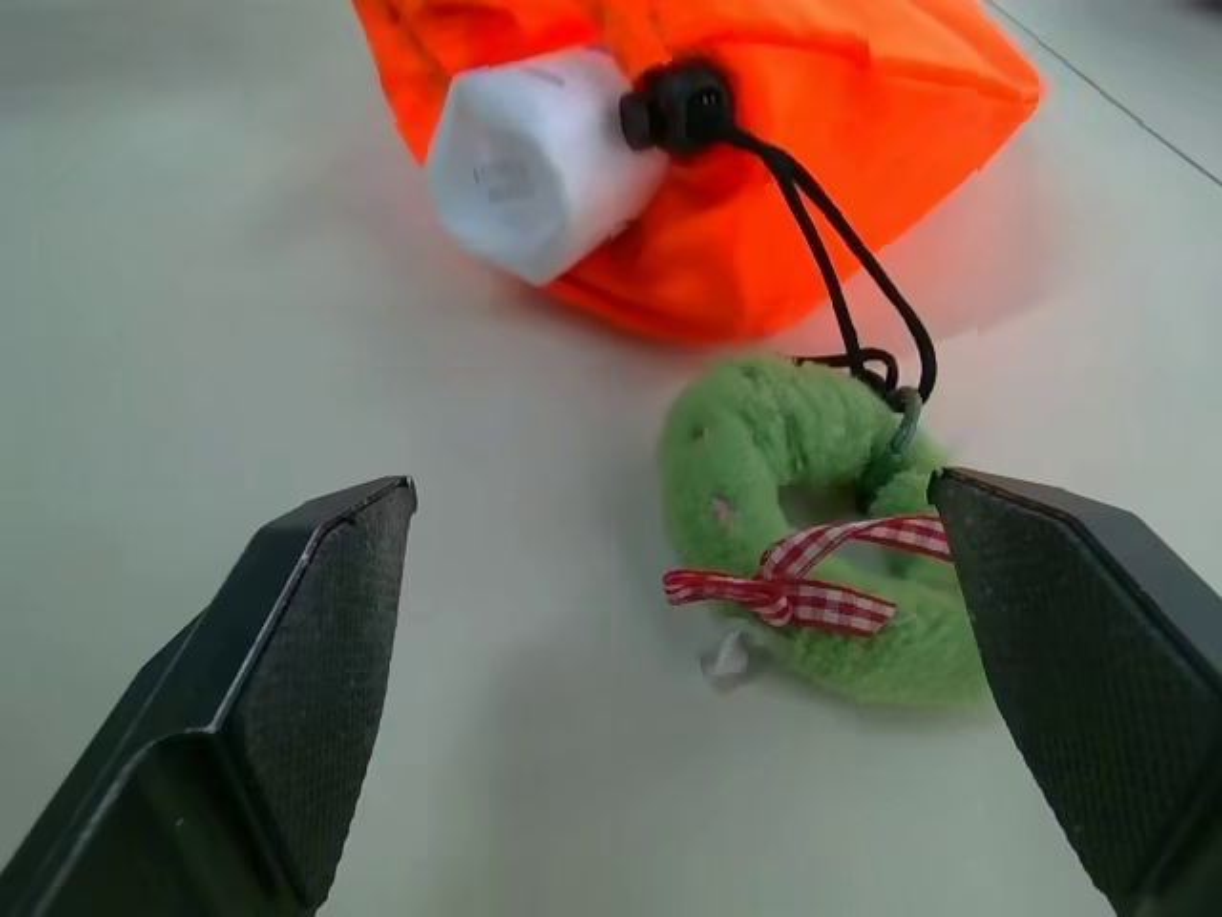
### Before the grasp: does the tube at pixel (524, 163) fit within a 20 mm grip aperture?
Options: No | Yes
No

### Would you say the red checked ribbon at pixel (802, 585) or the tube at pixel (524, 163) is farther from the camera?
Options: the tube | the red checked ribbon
the tube

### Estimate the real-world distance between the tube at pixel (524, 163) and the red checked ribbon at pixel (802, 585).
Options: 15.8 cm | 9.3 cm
9.3 cm

